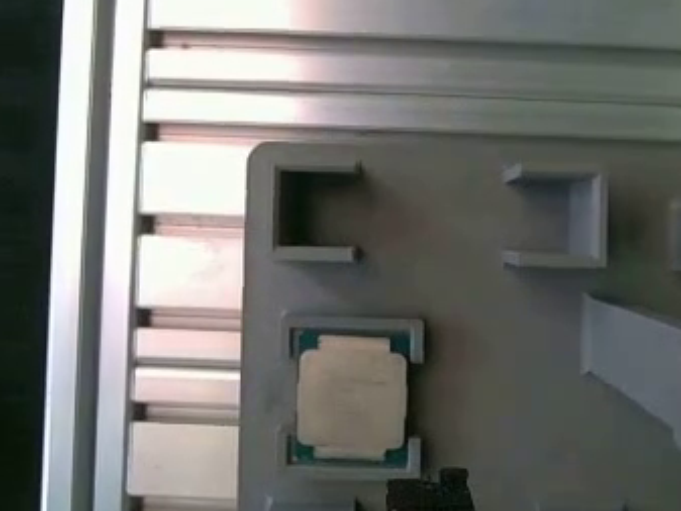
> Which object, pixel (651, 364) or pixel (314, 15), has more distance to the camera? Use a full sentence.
In this photo, of pixel (651, 364) and pixel (314, 15), the more distant one is pixel (314, 15).
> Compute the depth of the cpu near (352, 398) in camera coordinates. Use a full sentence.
The cpu near (352, 398) is at a depth of 0.324 meters.
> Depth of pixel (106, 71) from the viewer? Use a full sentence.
The distance between the lens and pixel (106, 71) is 0.349 meters.
